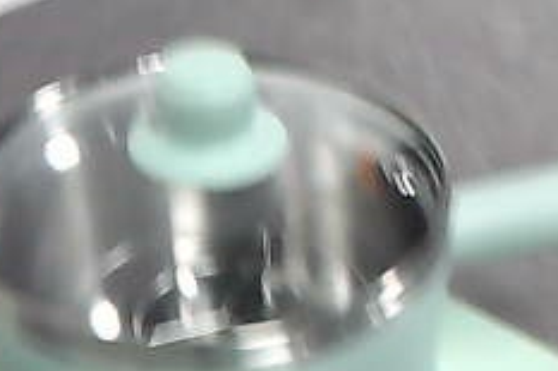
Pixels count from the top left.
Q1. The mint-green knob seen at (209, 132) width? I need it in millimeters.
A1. 43 mm

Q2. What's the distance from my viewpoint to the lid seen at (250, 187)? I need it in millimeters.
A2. 338 mm

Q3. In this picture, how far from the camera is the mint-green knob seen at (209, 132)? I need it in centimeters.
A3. 32.7 cm

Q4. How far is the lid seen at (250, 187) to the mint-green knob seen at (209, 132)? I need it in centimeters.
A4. 2.2 cm

